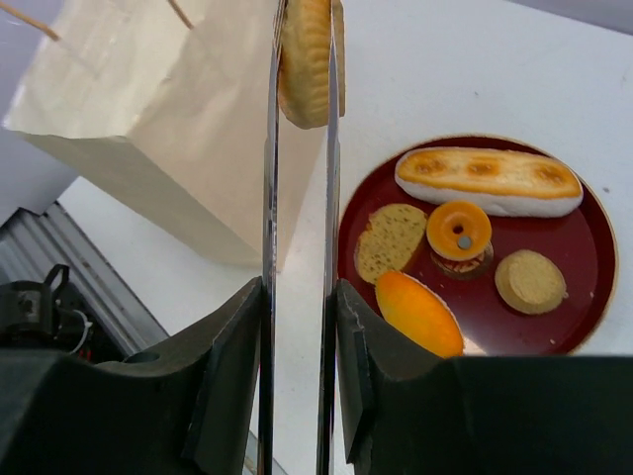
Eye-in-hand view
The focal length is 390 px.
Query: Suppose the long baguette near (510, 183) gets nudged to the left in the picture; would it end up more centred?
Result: Yes.
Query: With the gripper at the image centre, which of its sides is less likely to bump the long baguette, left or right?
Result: Left.
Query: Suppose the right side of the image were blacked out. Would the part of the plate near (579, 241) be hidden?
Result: Yes.
